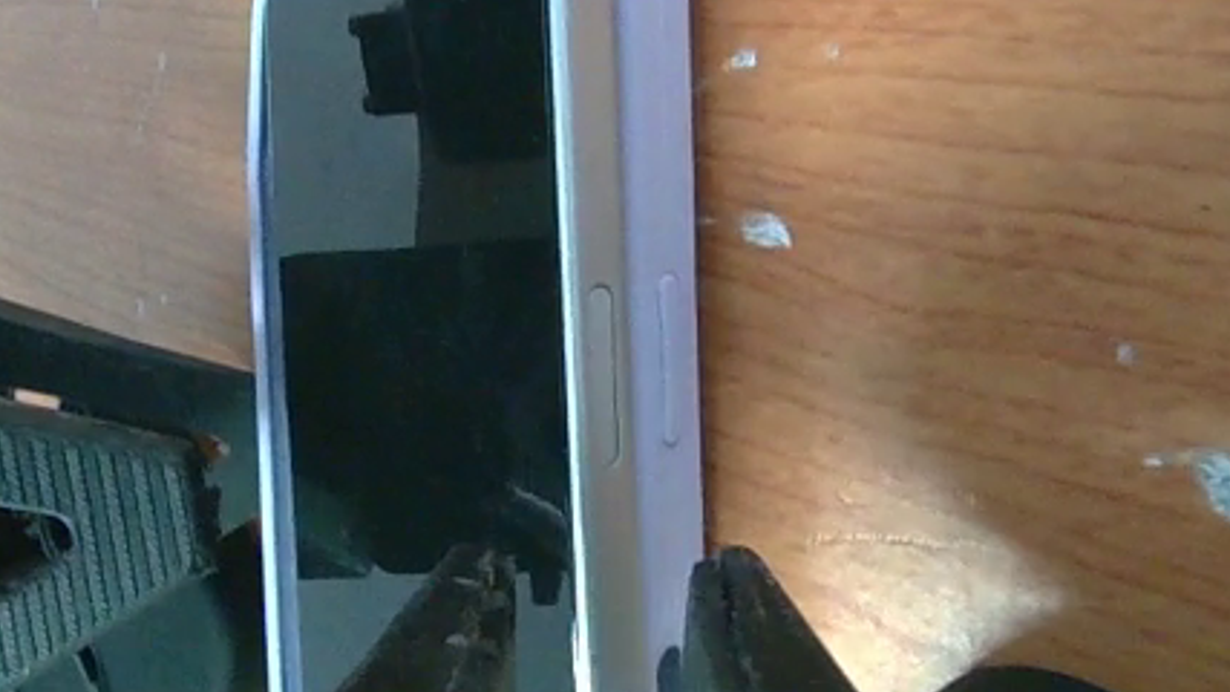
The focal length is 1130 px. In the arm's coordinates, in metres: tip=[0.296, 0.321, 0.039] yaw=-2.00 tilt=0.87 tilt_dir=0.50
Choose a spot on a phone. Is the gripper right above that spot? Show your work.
Phone: at (470, 50)
Going straight down, the gripper lands at: (805, 516)
Offset right in the picture ≈ -0.027 m
Offset up in the picture ≈ 0.048 m
Picture right, in the arm's axes = (cos(yaw), sin(yaw)) = (cos(-2.00), sin(-2.00)) = (-0.416, -0.909)
Picture up, in the arm's axes = (-sin(yaw), cos(yaw)) = (0.909, -0.416)
Move = offset right * picture right + offset up * picture up = -0.027 * (-0.416, -0.909) + 0.048 * (0.909, -0.416) = (0.055, 0.005) m
Target = tip + move = (0.296, 0.321) + (0.055, 0.005) = (0.351, 0.326) m
Distance to move = sqrt(0.055^2 + 0.005^2) = 0.055 m
Lined up (within 0.02 m)? 0.055 >= 0.02, so no
